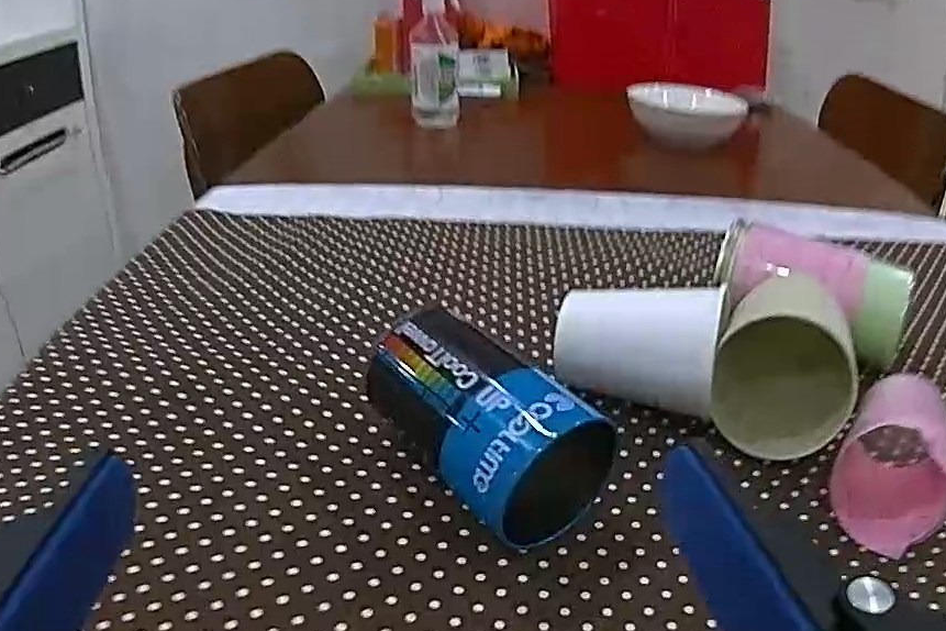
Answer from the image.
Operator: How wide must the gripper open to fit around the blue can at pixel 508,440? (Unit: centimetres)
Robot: About 6.0 cm, judging by the image.
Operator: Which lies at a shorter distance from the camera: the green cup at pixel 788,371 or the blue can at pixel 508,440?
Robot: Closer: the blue can
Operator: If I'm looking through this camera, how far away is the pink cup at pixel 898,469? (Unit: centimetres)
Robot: That's 27.1 cm.
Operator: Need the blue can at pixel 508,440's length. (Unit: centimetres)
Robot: Estimated 12.1 cm.
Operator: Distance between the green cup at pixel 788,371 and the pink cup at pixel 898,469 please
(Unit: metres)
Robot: I'd say 0.086 m.
